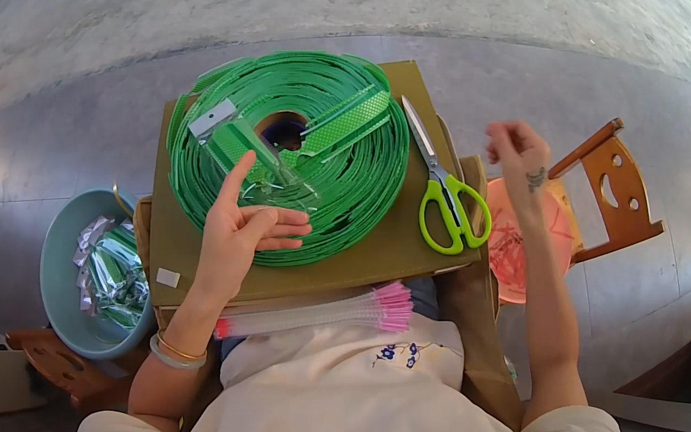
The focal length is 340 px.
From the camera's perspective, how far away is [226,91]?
0.446 m

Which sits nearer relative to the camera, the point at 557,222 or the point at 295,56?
the point at 295,56

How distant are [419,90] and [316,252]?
1.008ft

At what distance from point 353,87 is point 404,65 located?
0.443 ft

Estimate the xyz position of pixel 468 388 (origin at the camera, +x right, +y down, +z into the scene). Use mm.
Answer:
(150, 219, 361)

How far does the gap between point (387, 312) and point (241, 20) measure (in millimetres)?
1326

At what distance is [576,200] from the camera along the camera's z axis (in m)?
1.016

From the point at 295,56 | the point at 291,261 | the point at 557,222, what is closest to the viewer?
the point at 291,261

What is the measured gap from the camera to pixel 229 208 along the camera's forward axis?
0.959ft

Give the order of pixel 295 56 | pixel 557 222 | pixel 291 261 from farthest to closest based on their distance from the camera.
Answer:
1. pixel 557 222
2. pixel 295 56
3. pixel 291 261

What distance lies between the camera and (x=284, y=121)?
434mm

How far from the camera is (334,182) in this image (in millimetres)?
399

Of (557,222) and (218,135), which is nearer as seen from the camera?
(218,135)

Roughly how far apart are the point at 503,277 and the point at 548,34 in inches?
51.02

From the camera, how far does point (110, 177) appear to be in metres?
1.047

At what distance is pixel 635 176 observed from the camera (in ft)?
1.483

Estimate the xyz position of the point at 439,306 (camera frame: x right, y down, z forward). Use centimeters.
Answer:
(14.4, 14.1, 49.3)

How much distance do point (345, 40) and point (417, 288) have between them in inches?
39.89

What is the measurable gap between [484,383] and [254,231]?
316mm

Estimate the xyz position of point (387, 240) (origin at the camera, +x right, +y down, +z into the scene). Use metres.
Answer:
(0.053, 0.031, 0.425)

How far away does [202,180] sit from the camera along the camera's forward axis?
40.1 centimetres

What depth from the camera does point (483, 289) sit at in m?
0.451
